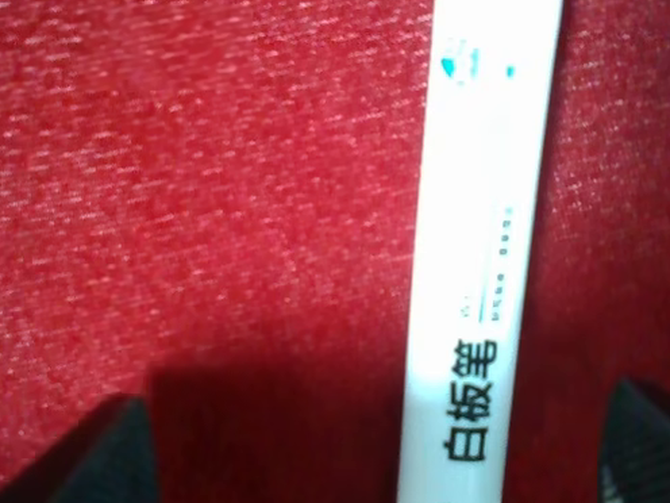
Measured from the camera, the surface at <207, 450> is 0.132 m away.
Relative to the camera, the surface at <434, 387> sits at a depth of 0.121 m.
From the viewpoint of this photo, the surface at <559, 57> is 0.124 m away.
In this image, the depth of the surface at <196, 384> is roughly 0.131 m.
